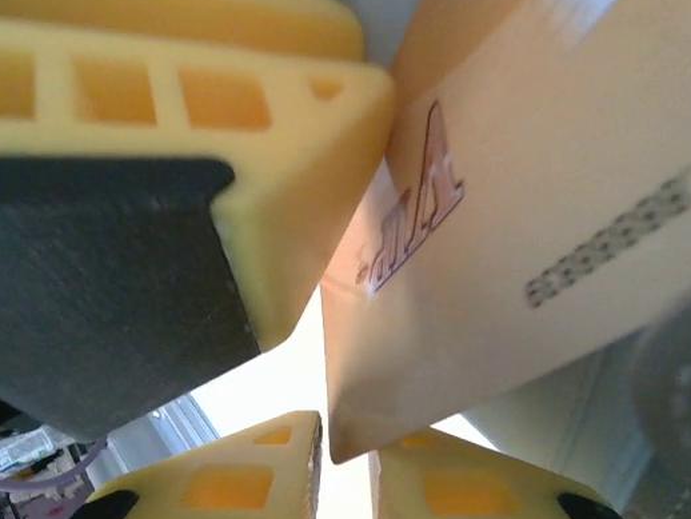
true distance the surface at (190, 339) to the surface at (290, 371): 10.6 cm
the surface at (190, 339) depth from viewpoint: 6.8 cm
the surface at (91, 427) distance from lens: 7.8 cm
